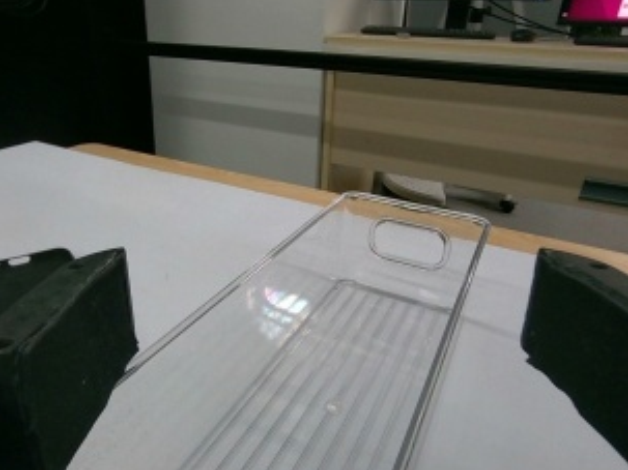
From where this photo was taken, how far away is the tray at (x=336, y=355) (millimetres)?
273 millimetres

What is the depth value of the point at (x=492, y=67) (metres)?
1.016 metres

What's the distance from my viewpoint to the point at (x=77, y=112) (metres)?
1.613 metres

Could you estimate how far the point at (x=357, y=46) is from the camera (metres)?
1.419 metres

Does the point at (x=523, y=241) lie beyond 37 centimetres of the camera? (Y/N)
Y

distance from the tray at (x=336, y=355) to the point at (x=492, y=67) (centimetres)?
94.4 centimetres

